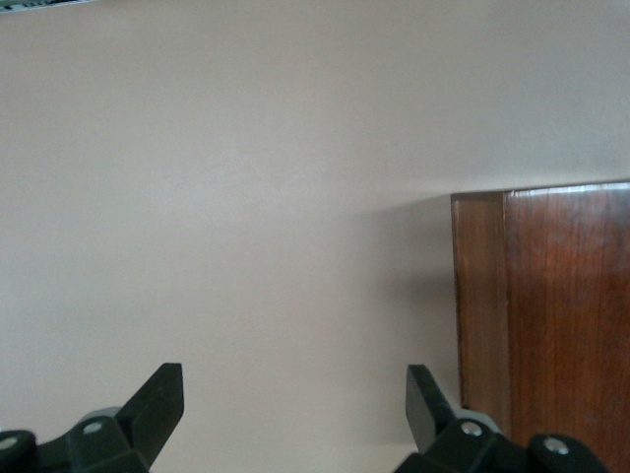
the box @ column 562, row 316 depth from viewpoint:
37.9 cm
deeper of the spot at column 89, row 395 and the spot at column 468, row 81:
the spot at column 89, row 395
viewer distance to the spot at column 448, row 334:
60.3 cm
